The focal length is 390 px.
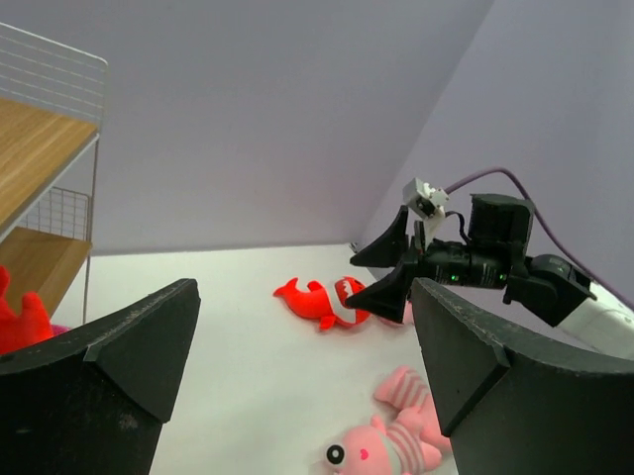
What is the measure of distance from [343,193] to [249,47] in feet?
1.570

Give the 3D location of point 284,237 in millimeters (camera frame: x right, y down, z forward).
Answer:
(-97, -17, 1072)

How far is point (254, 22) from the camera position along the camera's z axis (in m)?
0.659

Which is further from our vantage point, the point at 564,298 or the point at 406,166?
the point at 406,166

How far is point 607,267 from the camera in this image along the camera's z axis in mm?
729

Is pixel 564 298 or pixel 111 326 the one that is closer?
pixel 111 326

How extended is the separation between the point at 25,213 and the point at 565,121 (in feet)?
2.931

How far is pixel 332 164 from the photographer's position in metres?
0.977

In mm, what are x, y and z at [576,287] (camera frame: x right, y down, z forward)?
(290, 50, 435)

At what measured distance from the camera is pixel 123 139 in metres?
0.686

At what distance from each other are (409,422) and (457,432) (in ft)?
2.164

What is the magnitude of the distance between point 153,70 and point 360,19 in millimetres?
402

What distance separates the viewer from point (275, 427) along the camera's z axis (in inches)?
26.01

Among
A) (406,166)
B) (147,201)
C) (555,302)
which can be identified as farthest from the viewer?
(406,166)

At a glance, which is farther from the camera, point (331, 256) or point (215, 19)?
point (331, 256)

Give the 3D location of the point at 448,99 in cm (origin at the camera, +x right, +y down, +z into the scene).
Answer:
(32.7, -36.7, 98.3)

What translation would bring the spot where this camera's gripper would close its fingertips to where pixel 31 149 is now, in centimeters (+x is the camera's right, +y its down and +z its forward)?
(-23.9, -9.5, 17.6)

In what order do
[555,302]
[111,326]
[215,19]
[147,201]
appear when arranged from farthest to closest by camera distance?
1. [147,201]
2. [215,19]
3. [555,302]
4. [111,326]

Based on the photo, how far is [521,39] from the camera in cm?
83.1

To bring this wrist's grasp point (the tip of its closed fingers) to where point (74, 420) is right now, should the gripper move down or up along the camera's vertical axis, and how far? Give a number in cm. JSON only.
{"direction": "down", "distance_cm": 1.9}

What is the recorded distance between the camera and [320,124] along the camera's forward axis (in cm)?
87.3

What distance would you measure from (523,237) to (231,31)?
56.1cm

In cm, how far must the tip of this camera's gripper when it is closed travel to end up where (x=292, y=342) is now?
70.4

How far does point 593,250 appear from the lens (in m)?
0.745

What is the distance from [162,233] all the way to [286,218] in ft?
1.026

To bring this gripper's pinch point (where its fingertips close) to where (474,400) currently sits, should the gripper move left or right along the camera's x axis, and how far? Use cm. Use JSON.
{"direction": "right", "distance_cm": 4.3}

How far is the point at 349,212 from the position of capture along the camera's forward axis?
113.9cm
